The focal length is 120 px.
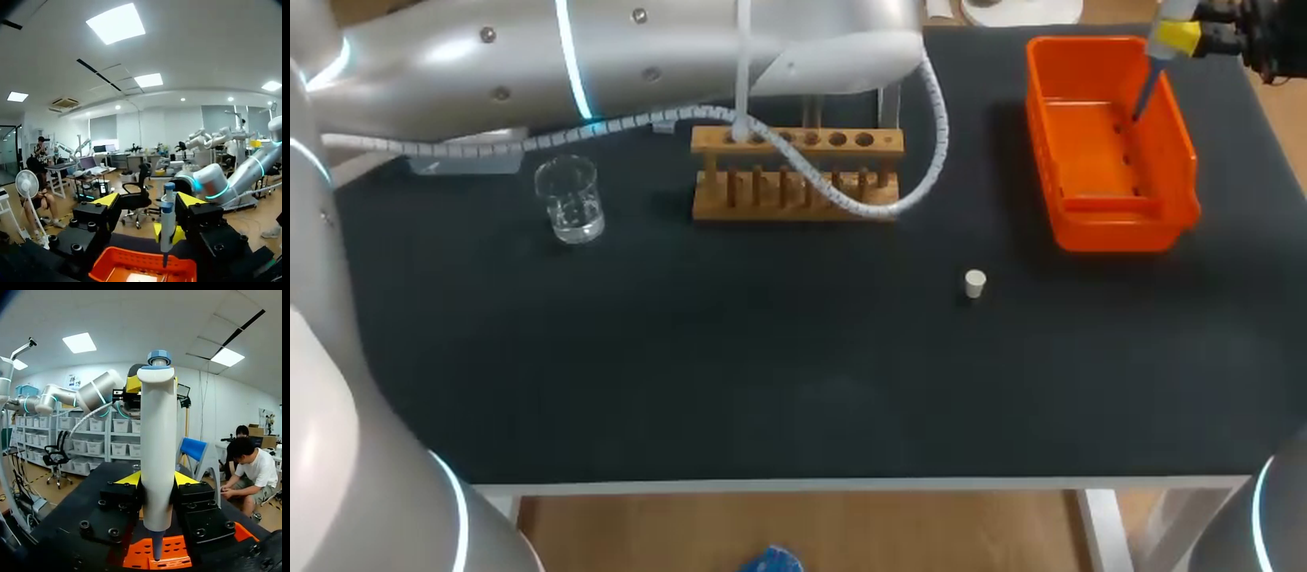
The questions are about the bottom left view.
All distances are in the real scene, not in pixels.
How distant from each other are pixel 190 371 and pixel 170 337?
4.200 ft

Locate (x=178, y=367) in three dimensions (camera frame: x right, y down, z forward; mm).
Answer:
(896, -1564, 2674)

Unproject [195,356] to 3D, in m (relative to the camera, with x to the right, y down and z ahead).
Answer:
(1.112, -1.598, 2.117)

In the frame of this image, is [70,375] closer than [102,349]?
No

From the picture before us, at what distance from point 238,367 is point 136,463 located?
328.3cm

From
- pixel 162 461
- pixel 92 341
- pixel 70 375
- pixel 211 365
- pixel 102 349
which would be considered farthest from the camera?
pixel 70 375

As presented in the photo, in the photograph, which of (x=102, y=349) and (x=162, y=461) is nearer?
(x=162, y=461)

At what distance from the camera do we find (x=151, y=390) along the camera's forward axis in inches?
2.93

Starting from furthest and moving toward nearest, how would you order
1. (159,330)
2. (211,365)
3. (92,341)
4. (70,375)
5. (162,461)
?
(70,375), (211,365), (92,341), (159,330), (162,461)

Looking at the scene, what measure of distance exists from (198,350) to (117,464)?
7.931 feet

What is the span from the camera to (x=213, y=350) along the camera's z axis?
174.6 cm

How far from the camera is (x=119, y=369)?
8.764ft

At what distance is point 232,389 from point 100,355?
142.24 inches

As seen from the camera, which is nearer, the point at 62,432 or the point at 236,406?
the point at 62,432

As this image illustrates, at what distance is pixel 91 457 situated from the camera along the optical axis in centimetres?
249.4

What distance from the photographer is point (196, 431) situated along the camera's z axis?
2669mm

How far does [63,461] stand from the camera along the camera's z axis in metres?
1.750

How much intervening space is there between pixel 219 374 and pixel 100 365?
3.185 meters

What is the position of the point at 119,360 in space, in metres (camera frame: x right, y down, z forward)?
(-0.566, -1.671, 2.623)

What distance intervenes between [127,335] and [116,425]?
1632mm

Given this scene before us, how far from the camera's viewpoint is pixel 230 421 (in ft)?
8.854

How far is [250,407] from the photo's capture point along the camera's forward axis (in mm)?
2689

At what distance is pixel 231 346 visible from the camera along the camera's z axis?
1.401 metres
